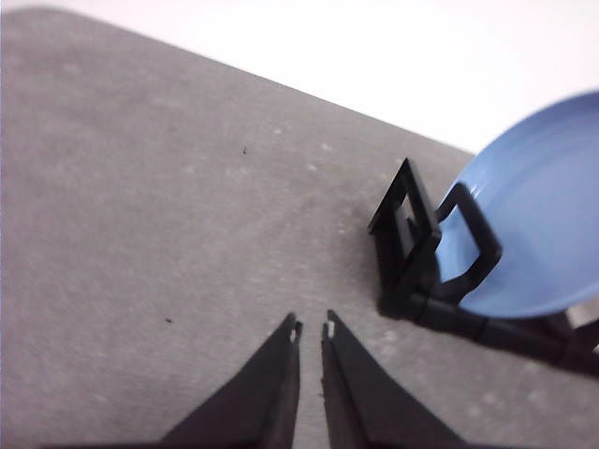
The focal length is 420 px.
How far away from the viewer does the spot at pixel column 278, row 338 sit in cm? 10.8 cm.
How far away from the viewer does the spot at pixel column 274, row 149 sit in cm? 48.8 cm.
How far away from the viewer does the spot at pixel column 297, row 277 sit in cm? 31.9 cm.
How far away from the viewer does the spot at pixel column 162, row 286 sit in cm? 26.7 cm.
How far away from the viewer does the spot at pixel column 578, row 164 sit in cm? 33.8 cm.
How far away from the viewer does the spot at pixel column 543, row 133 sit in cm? 37.8 cm.
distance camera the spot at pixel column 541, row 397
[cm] 30.8 cm.
